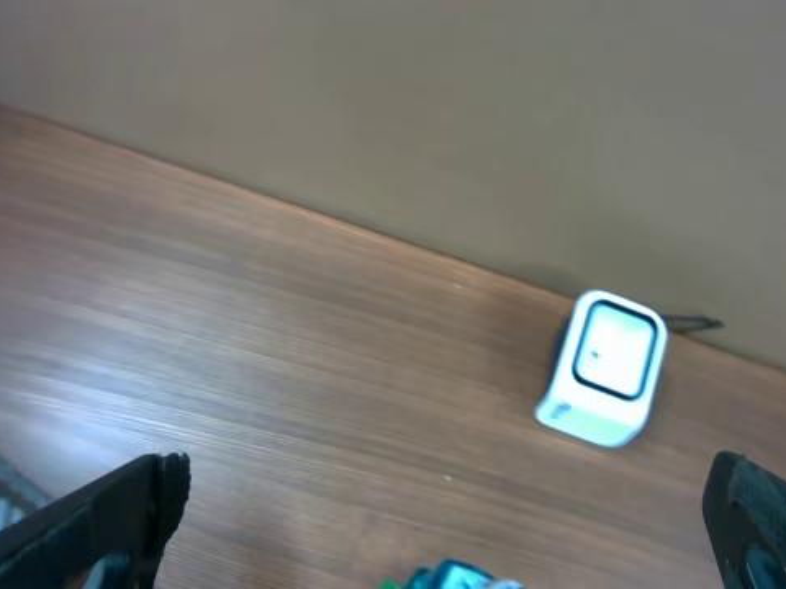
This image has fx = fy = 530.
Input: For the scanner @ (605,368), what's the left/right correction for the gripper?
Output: Right: 15 centimeters.
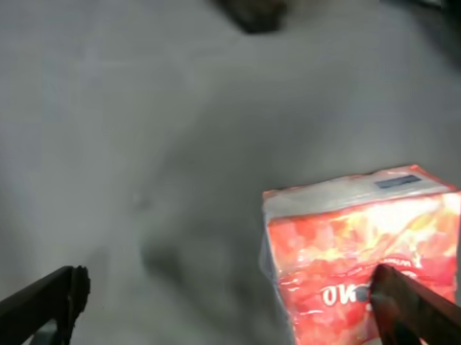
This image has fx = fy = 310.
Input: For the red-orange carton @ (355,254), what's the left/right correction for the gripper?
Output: Right: 4 centimeters.
